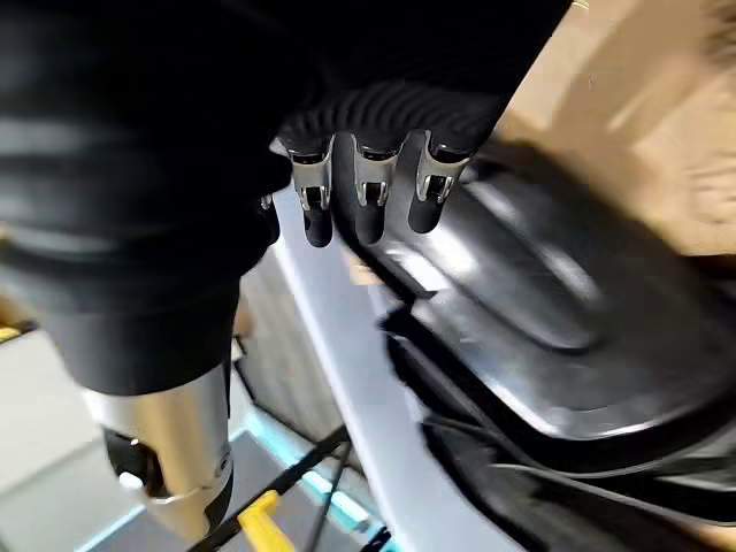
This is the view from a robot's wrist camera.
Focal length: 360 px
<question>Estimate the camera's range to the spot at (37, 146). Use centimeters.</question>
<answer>Around 4.3 cm.</answer>
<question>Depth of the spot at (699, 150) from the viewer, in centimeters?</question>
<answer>Around 16.8 cm.</answer>
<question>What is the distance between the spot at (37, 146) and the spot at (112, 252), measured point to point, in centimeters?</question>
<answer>Around 1.5 cm.</answer>
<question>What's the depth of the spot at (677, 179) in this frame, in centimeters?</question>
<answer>Around 18.0 cm.</answer>
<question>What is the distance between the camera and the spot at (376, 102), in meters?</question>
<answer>Around 0.070 m.</answer>
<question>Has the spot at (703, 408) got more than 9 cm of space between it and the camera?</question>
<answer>Yes.</answer>
